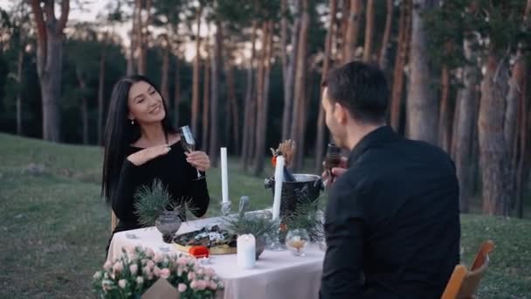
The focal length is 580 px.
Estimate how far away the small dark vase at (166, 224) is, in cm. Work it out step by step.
Edges: (168, 210), (168, 243)
True span ≈ 17.5 cm
Span in pixels = 243 - 210 = 33 px
Depth = focal length × true span / span in pixels = 580 × 17.5 / 33 = 307.6 cm
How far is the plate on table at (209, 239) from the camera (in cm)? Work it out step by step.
Edges: (173, 239), (236, 239)
True span ≈ 32.3 cm
Span in pixels = 236 - 173 = 63 px
Depth = focal length × true span / span in pixels = 580 × 32.3 / 63 = 297.4 cm
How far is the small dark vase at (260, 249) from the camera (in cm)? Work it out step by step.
Edges: (258, 236), (258, 258)
True span ≈ 10.7 cm
Span in pixels = 258 - 236 = 22 px
Depth = focal length × true span / span in pixels = 580 × 10.7 / 22 = 282.1 cm
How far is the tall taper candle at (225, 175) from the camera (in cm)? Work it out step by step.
Edges: (223, 146), (225, 203)
True span ≈ 33.1 cm
Span in pixels = √((225 - 223)² + (203 - 146)²) = 57 px
Depth = focal length × true span / span in pixels = 580 × 33.1 / 57 = 336.8 cm
